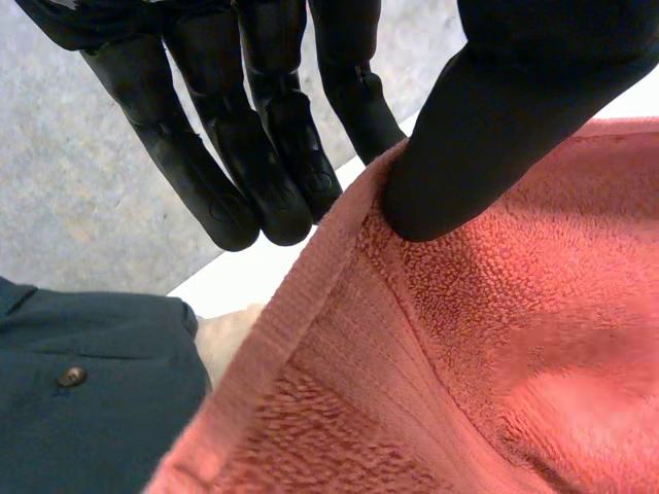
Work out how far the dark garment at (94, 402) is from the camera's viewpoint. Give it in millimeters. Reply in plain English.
I'd say 256 millimeters.

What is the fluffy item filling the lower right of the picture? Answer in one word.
Towel

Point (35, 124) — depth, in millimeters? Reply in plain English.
Depth: 499 millimeters.

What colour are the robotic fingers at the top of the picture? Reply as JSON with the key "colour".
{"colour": "black"}

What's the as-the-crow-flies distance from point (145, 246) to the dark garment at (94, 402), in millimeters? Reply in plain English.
They're about 378 millimeters apart.

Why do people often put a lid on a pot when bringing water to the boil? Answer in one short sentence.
A lid traps heat, so the water boils sooner.

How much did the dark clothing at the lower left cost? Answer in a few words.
Can't tell from the photo.

